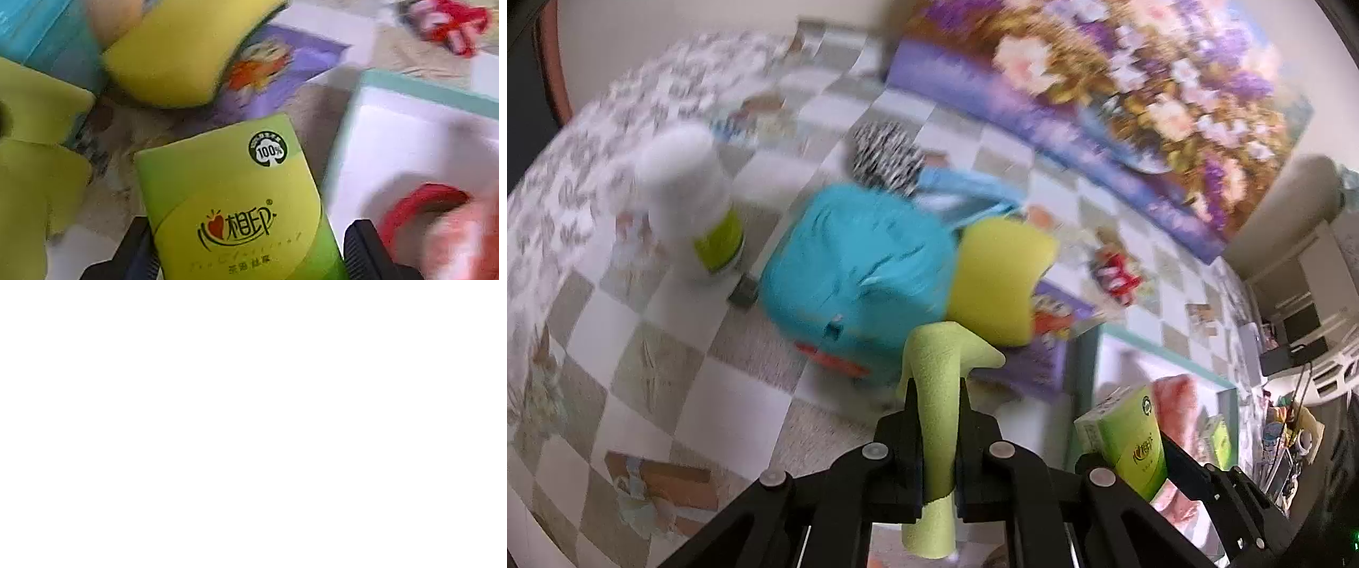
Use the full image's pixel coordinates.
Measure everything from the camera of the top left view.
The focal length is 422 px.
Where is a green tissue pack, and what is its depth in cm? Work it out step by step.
Location: (246, 242)
Edge pixels: (159, 266), (325, 217)
Apparent size = sqrt((325 - 159)^2 + (266 - 217)^2) = 173 px
Real size ≈ 4.5 cm
Depth = focal length * real size / apparent size = 422 * 4.5 / 173 = 11.0 cm
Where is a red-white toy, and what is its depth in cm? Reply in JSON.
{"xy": [445, 16], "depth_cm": 23.5}
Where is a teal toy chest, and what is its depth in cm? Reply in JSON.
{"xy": [20, 10], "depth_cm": 16.7}
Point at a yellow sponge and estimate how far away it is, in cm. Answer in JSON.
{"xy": [199, 37], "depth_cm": 20.5}
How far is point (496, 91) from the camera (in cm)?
22.9
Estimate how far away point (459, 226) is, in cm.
15.6
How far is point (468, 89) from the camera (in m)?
0.23
